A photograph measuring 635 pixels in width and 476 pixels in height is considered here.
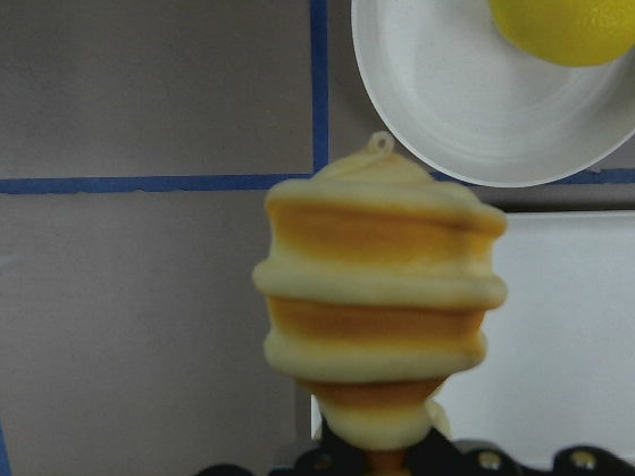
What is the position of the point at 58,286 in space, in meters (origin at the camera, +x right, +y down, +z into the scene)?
(-0.173, 0.033, 0.356)

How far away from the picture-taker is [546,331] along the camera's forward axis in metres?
0.381

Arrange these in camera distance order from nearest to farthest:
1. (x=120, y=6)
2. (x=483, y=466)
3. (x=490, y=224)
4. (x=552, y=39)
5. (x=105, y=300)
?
(x=483, y=466)
(x=490, y=224)
(x=552, y=39)
(x=120, y=6)
(x=105, y=300)

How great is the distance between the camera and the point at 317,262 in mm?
119

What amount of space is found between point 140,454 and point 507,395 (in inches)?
11.05

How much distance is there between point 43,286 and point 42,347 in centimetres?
4.6

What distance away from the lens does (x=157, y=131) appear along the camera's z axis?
32.5cm

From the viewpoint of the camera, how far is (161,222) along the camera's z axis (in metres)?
0.344

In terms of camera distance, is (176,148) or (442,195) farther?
(176,148)

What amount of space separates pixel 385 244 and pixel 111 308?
29.4 cm

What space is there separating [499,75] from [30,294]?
337 mm

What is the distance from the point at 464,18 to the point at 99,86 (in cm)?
22.1

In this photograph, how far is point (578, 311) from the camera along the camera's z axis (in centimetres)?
37.7

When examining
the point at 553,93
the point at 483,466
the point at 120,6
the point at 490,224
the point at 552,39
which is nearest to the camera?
the point at 483,466

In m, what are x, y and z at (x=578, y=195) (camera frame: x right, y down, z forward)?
(0.177, -0.028, 0.350)

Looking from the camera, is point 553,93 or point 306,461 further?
point 553,93

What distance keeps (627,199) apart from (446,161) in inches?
5.47

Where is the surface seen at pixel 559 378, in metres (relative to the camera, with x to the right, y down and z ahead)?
(0.183, 0.107, 0.394)

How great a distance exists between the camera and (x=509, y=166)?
0.328 m

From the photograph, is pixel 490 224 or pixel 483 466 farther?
pixel 490 224

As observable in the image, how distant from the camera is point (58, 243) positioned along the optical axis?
1.138 ft

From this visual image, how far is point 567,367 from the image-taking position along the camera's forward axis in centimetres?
39.1

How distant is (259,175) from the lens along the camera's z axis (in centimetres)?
33.7
